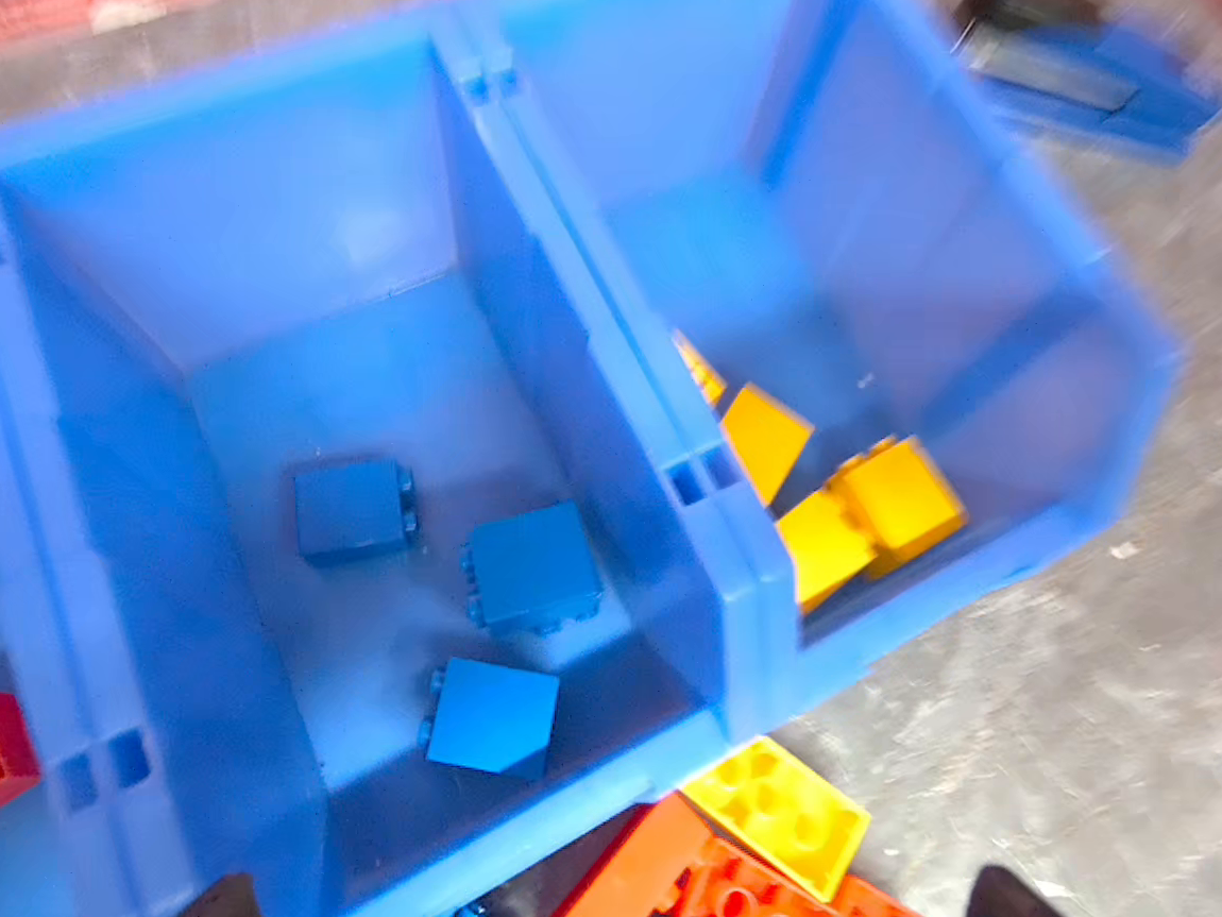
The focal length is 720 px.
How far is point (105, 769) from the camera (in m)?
0.155
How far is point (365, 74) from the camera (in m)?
0.230
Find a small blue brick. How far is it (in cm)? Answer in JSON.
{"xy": [353, 504], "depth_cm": 27.4}
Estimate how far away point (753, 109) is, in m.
0.339
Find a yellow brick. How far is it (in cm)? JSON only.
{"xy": [763, 796], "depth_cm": 25.4}
